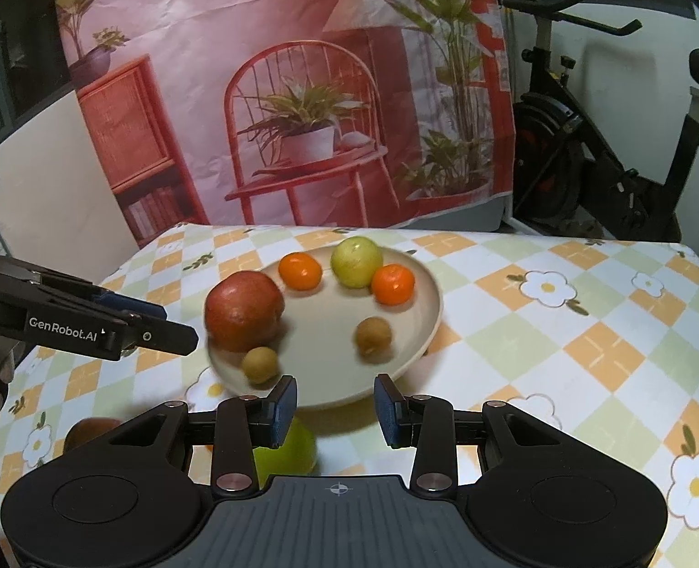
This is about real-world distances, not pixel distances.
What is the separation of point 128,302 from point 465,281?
11.21 inches

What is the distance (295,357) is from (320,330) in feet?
0.111

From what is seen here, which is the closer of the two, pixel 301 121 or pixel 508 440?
pixel 508 440

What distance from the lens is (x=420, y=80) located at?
84.4cm

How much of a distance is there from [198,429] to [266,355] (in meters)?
0.158

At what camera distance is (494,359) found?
0.745 feet

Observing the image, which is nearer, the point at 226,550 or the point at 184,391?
the point at 226,550

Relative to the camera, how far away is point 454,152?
0.995 m

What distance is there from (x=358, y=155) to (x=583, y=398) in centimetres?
85.4

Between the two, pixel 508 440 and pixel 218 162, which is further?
pixel 218 162

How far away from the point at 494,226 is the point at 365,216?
1.827ft

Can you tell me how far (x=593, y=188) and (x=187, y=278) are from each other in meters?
1.190

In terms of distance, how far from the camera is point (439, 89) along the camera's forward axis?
2.869 feet

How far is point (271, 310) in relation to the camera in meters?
0.259

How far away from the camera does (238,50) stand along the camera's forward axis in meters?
0.648

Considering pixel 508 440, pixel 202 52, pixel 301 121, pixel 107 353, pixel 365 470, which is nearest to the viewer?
pixel 508 440

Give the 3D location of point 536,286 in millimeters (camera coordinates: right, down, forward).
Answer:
(173, 0, 281)

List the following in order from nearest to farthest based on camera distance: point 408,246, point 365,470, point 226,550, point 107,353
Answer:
point 226,550 < point 107,353 < point 365,470 < point 408,246

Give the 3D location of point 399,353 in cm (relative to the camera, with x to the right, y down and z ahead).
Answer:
(3.7, 5.1, 24.5)

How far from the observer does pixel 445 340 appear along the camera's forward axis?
0.833 feet

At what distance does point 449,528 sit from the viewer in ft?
0.141

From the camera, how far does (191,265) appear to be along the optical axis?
0.451 meters

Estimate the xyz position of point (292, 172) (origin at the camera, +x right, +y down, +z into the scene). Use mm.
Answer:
(-148, -299, 863)
